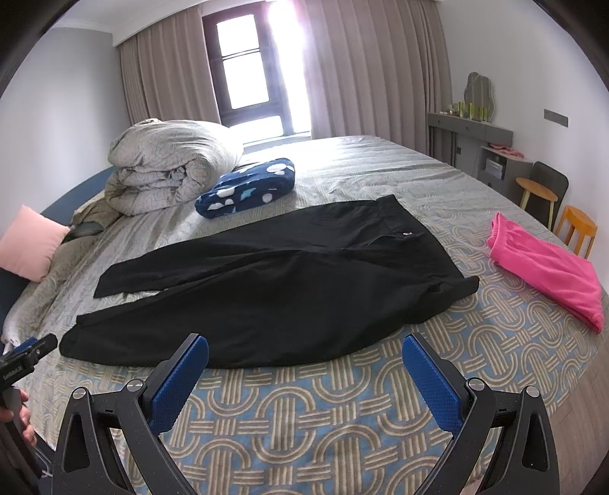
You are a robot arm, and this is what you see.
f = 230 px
From this vantage point, how far off is the spot at 210,380, in inches? 9.5 in
distance camera the spot at 285,456
Give it in inches. 6.4 in
does the spot at 263,171 sit closer to the lens than the spot at 200,93 does yes
the spot at 423,121 vs the spot at 279,257, which is further away the spot at 423,121
For this image, determine the depth of the spot at 470,169. Give it in inches. 78.7 in
